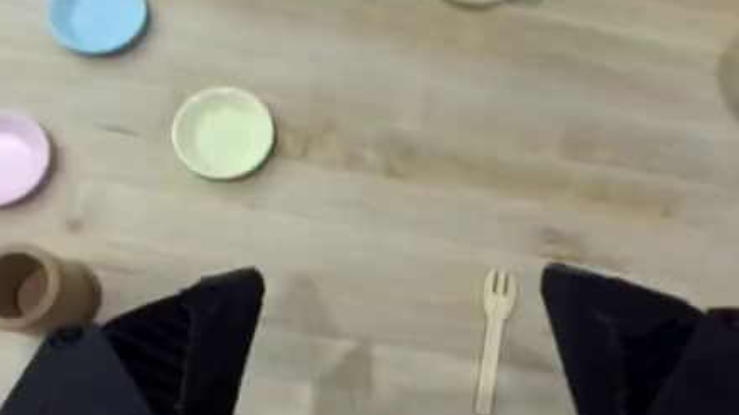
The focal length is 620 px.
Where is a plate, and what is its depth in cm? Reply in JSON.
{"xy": [223, 123], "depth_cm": 50.2}
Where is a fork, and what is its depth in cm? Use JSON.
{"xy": [500, 287], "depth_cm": 48.8}
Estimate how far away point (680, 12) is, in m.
0.584
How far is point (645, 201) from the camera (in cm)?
52.4
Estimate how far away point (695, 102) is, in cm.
55.7
